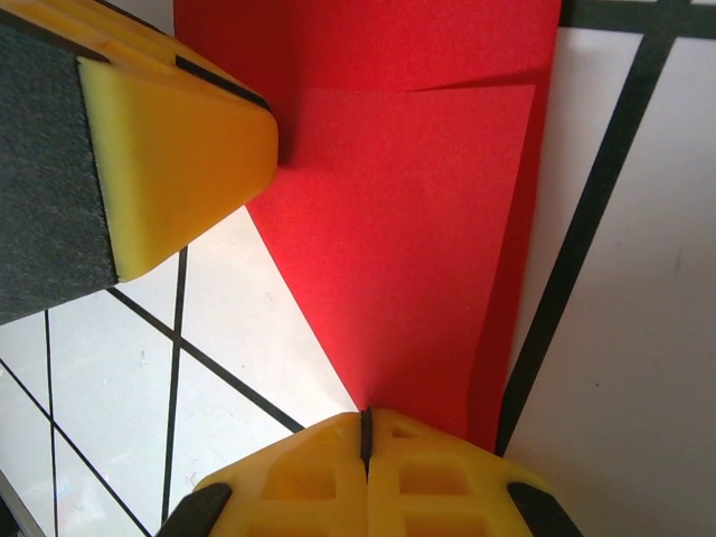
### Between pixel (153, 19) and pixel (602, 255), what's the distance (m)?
About 0.127 m

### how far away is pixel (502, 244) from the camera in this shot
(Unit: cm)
About 7.5 cm

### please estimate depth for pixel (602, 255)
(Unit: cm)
About 6.8 cm

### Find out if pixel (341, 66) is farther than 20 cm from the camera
Nope

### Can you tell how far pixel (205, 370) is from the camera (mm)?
About 136 mm

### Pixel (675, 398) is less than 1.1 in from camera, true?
Nope

